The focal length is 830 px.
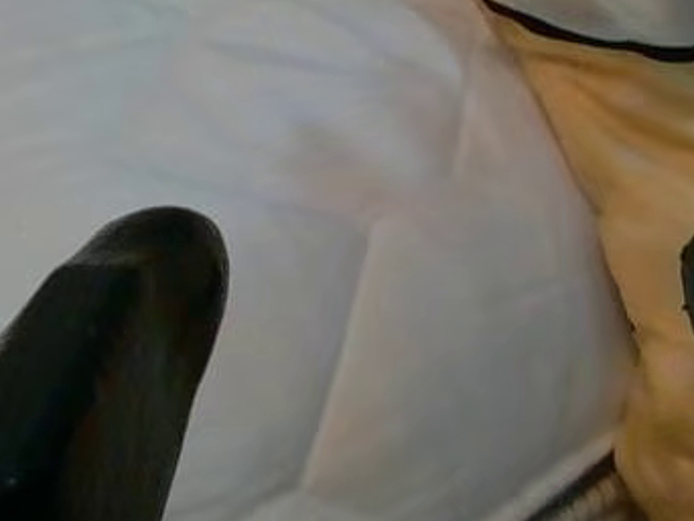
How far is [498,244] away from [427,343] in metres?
0.04

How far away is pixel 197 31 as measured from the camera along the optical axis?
1.021 ft

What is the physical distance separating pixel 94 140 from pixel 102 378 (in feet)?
0.74

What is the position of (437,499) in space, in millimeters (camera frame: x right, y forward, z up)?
(27, 252, -72)

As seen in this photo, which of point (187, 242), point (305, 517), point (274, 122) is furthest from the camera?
point (274, 122)

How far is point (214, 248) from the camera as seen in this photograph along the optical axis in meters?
0.10

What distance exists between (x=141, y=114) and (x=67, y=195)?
40 mm

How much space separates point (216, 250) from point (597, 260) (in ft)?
0.65

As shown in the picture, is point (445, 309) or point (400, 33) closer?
point (445, 309)

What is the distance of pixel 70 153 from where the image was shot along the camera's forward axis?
0.28 m

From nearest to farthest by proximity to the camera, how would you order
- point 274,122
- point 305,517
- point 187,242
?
point 187,242 → point 305,517 → point 274,122

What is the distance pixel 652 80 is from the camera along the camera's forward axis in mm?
260

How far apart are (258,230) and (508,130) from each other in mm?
95

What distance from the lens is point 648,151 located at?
26.3cm

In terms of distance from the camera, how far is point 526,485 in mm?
268

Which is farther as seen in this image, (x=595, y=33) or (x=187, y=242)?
(x=595, y=33)

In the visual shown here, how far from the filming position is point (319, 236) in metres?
0.26

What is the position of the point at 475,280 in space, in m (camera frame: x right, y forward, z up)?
(0.041, 0.259, -0.007)

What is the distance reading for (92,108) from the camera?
0.29m

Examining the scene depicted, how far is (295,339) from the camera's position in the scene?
0.808 feet

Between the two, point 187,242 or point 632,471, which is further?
point 632,471

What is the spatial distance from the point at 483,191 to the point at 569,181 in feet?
0.10

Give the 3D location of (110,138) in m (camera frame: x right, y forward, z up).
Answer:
(-0.080, 0.280, 0.041)
